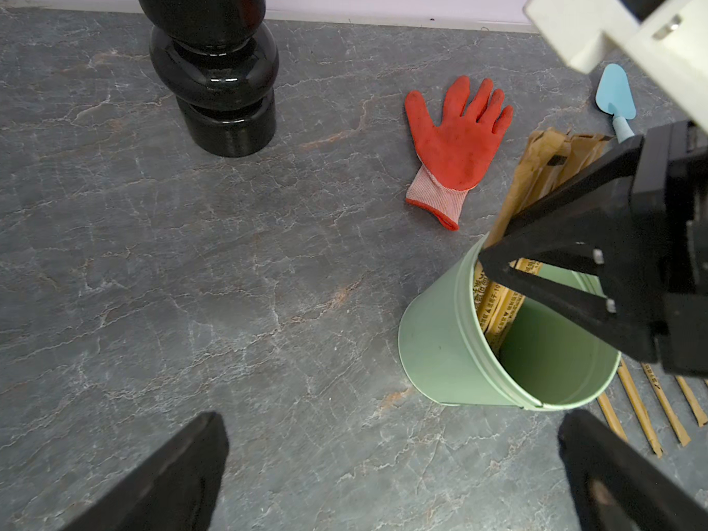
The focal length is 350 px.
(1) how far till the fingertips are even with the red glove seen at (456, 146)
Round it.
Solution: 37 cm from the fingertips.
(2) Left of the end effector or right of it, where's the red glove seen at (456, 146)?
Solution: Right, judging by the image.
